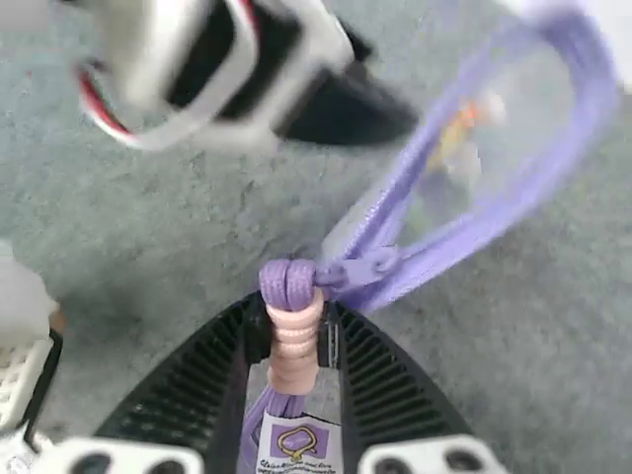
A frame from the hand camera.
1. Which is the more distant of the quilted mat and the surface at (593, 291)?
I can't answer that: there isn't a quilted mat in the photo.
